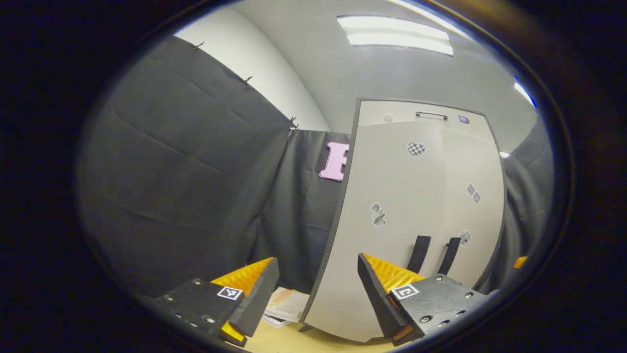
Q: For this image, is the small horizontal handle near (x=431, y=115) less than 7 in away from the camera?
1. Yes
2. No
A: 2. No
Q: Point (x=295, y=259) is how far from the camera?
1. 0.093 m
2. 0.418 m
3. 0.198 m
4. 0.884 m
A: 4. 0.884 m
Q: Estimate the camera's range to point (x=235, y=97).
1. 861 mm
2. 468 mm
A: 1. 861 mm
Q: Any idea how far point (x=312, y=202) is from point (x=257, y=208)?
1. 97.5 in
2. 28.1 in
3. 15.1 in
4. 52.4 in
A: 3. 15.1 in
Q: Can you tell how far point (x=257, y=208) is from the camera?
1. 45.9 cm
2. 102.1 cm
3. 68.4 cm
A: 2. 102.1 cm
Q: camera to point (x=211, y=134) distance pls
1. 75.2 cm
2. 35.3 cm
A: 1. 75.2 cm
